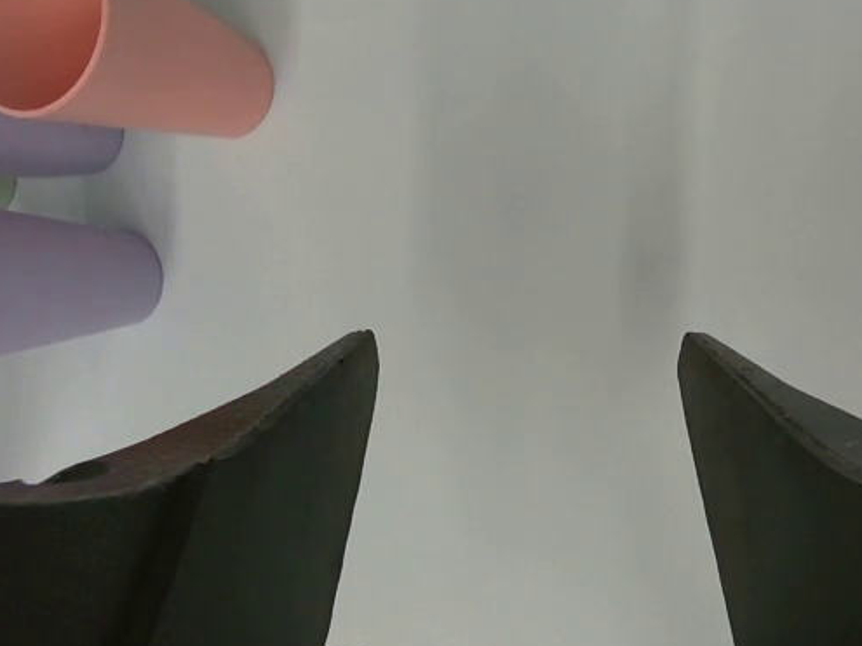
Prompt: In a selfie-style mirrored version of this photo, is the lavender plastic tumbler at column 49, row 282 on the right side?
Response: Yes

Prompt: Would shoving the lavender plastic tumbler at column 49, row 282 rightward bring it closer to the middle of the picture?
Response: Yes

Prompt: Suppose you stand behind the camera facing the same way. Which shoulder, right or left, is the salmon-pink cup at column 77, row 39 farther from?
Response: Right

